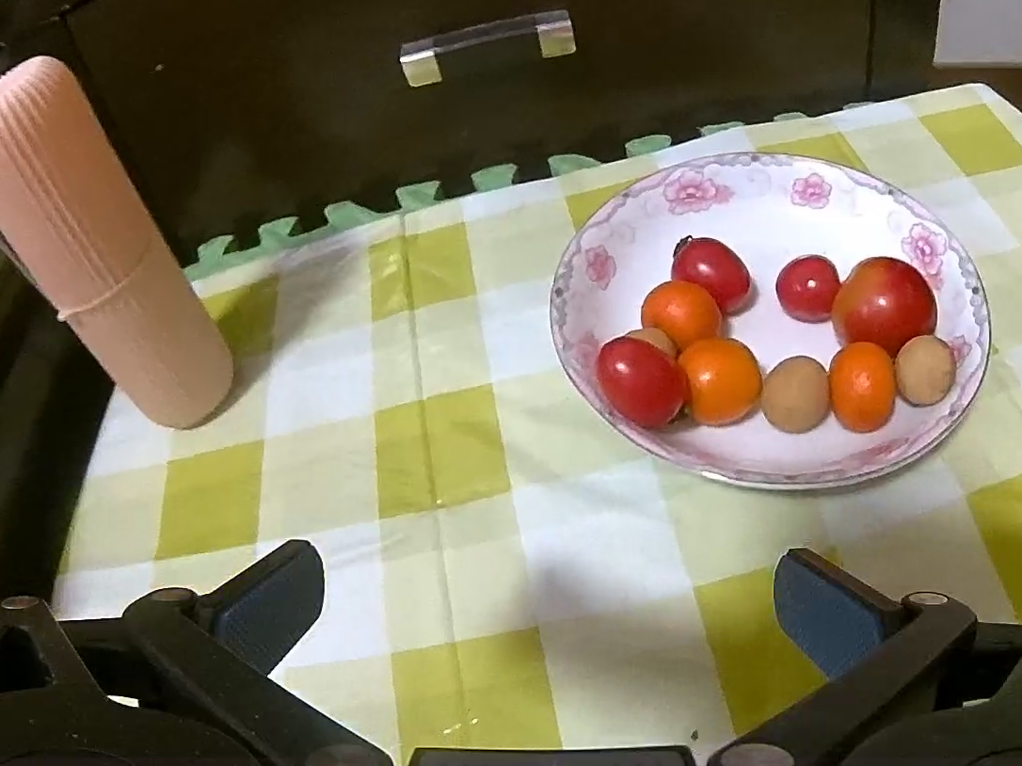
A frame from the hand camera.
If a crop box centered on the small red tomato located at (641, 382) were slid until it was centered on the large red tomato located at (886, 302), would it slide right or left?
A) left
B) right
B) right

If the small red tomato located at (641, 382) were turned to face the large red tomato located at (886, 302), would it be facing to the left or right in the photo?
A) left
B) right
B) right

